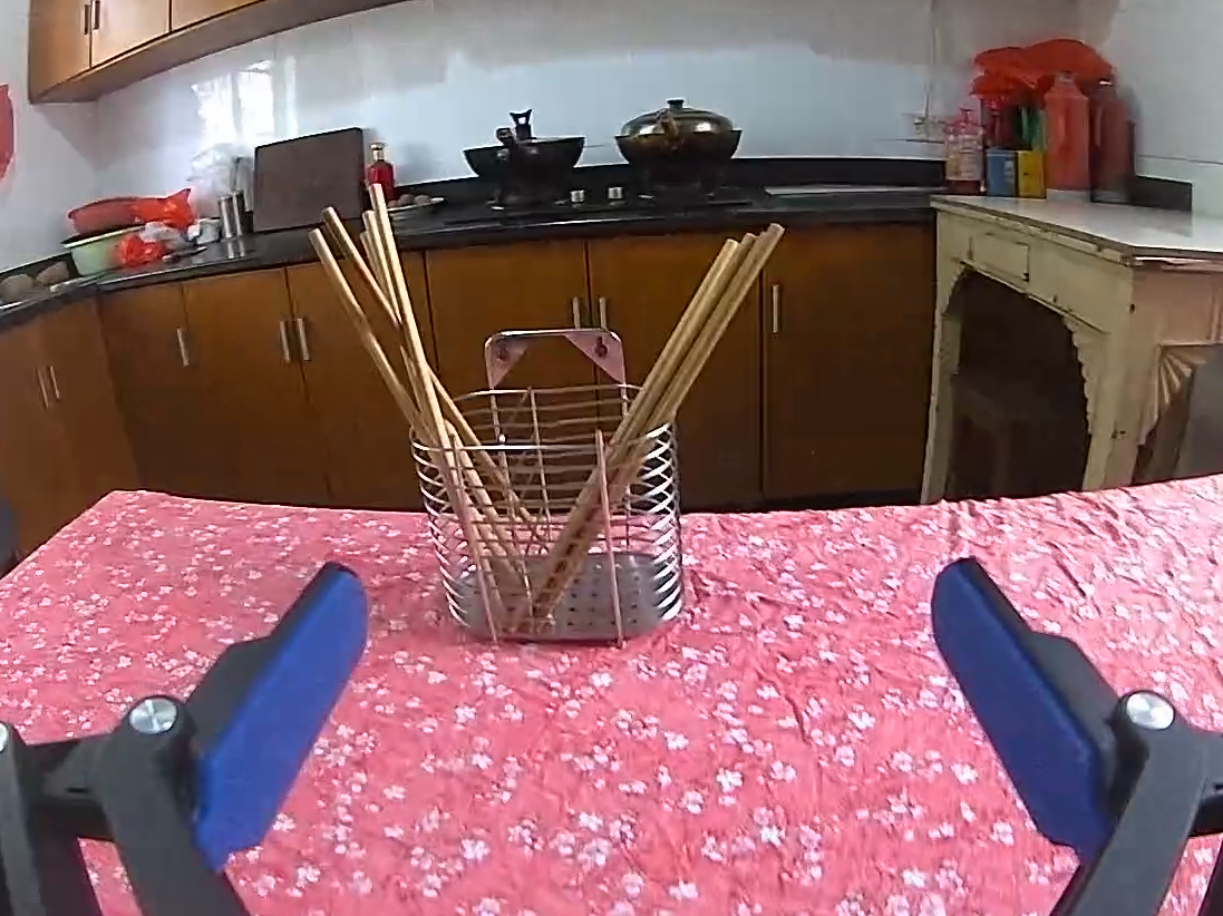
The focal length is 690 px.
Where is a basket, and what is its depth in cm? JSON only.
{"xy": [627, 556], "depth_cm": 38.5}
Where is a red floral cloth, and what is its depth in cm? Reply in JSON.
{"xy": [744, 848], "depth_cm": 24.3}
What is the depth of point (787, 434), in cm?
160.7
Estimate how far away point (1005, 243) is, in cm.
102.0
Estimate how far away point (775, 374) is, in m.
1.56
